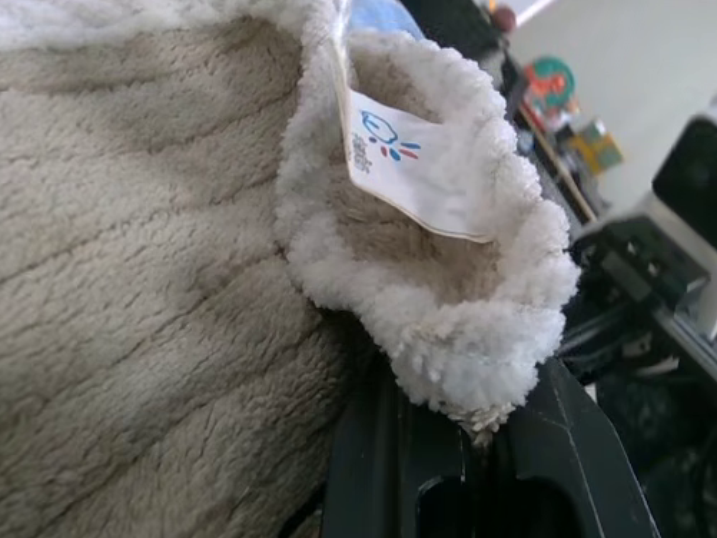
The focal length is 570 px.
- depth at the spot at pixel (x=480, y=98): 9.9 centimeters.
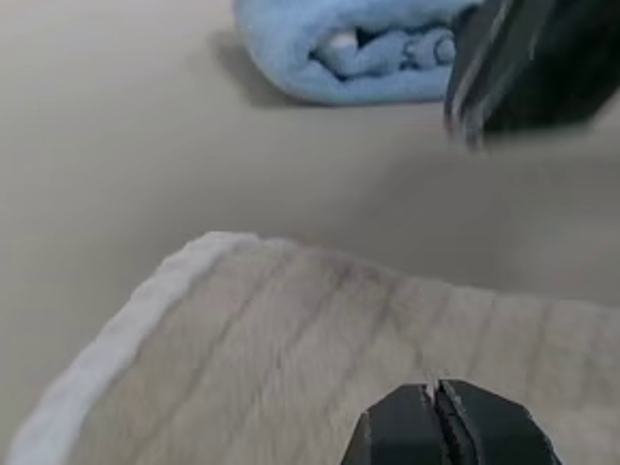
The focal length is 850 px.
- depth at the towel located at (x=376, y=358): 17.7 centimeters.
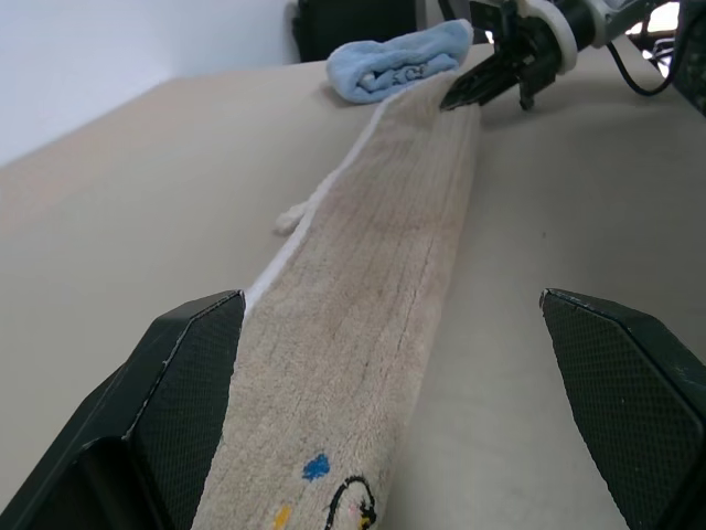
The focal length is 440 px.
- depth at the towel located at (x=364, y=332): 20.2 centimeters.
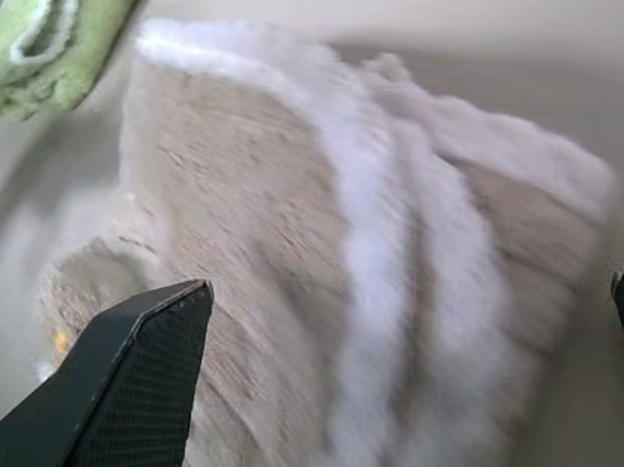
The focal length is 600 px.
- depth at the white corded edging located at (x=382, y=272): 9.7 centimeters.
